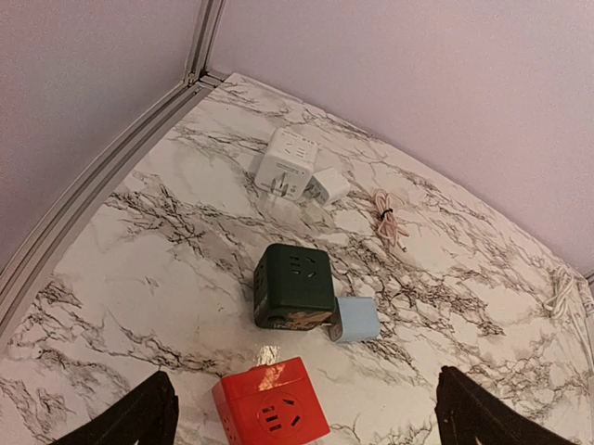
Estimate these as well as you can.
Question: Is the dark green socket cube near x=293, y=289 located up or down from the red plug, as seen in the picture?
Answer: up

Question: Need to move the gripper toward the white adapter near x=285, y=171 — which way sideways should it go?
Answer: left

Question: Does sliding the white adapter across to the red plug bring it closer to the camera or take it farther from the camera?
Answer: closer

